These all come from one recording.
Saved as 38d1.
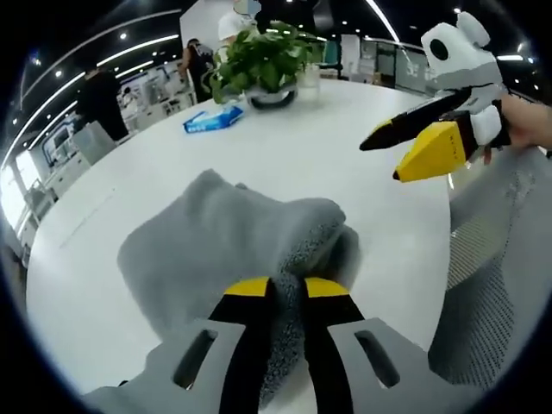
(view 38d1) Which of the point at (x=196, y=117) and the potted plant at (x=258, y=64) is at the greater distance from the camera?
The point at (x=196, y=117) is the more distant one.
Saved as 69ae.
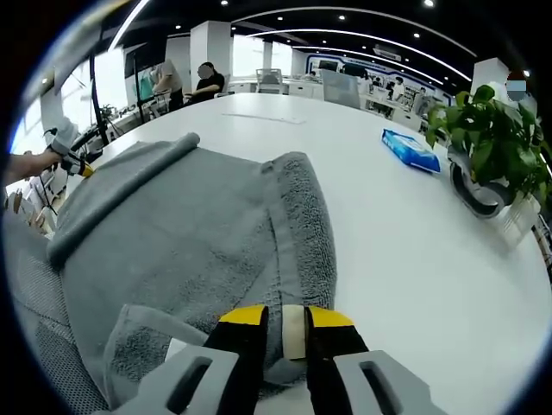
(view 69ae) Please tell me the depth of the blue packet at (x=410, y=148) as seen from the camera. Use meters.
It's roughly 0.306 meters from the lens.
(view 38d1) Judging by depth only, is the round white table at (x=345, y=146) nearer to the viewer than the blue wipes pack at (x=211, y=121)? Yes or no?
Yes
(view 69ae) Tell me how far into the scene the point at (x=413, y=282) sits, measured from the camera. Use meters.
Somewhere near 0.132 meters.
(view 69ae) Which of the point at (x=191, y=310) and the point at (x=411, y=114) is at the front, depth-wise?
Looks like the point at (x=191, y=310).
